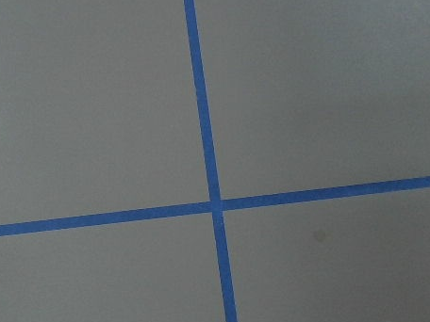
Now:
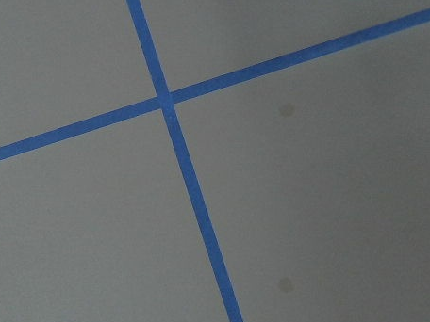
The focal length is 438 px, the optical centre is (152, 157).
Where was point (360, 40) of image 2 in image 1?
[393, 189]
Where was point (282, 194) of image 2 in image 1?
[304, 310]
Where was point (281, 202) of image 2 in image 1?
[302, 317]
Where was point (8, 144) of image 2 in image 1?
[75, 216]
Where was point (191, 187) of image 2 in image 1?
[225, 287]
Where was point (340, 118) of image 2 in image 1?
[366, 252]
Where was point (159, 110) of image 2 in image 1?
[210, 213]
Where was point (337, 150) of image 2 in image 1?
[359, 280]
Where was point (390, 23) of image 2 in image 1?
[422, 178]
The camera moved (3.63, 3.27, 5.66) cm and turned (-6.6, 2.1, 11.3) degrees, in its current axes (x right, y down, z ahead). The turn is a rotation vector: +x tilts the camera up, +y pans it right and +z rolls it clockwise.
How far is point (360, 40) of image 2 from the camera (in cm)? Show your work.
In image 1: (393, 189)
Lens distortion: small
Without the rotation = (393, 189) rotated by (6.6, -2.1, -11.3) degrees = (370, 93)
Shift in y = 93 - 40 = 53 px
Pixels from centre = 93 - 157 = -64 px
Depth = (focal length * move down - pixels from centre * move ahead) / shift = (438 * 3.27 - (-64) * 5.66) / 53 = (1432.26 - (-362.24)) / 53 = 1794.5 / 53 = 33.9 cm
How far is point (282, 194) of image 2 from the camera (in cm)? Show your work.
In image 1: (304, 310)
Lens distortion: small
Without the rotation = (304, 310) rotated by (6.6, -2.1, -11.3) degrees = (303, 225)
Shift in y = 225 - 194 = 31 px
Pixels from centre = 225 - 157 = 68 px
Depth = (focal length * move down - pixels from centre * move ahead) / shift = (438 * 3.27 - 68 * 5.66) / 31 = (1432.26 - 384.88) / 31 = 1047.38 / 31 = 33.8 cm
